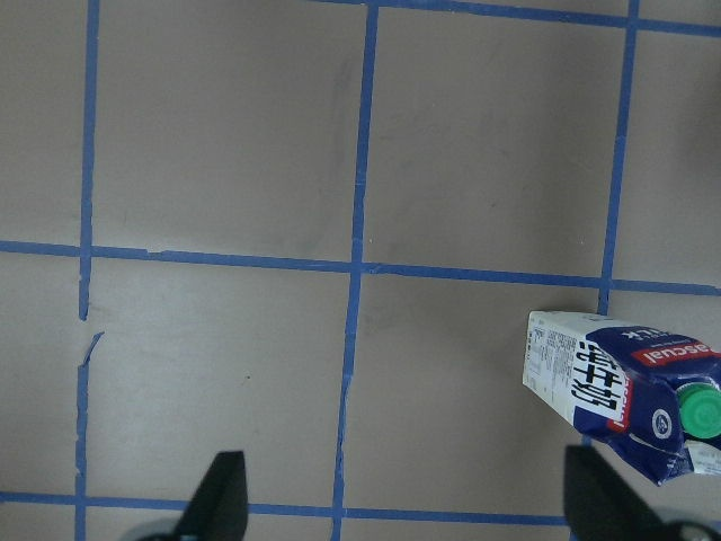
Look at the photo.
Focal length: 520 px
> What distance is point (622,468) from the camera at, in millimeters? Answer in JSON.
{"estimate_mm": 516}
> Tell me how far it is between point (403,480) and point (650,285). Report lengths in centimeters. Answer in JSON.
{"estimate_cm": 30.2}
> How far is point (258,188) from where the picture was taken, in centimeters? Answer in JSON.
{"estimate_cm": 47.6}
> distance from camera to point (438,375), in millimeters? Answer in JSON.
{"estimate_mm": 499}
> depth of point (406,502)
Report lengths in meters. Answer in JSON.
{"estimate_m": 0.510}
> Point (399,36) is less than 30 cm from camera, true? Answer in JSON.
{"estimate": false}
